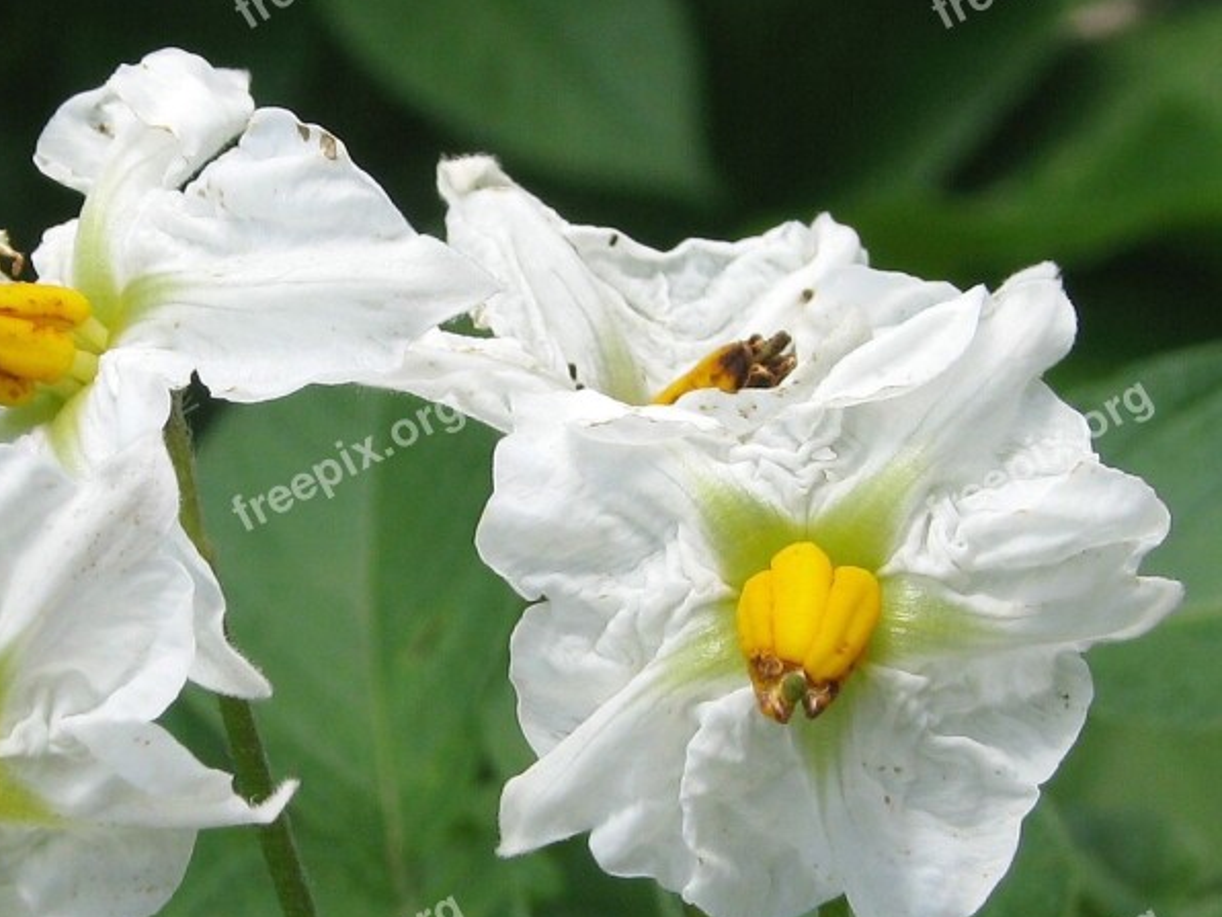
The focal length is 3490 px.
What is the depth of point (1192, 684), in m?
0.170
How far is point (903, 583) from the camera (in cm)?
13.9
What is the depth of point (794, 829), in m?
0.137
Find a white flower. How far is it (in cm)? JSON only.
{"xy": [810, 636], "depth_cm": 13.3}
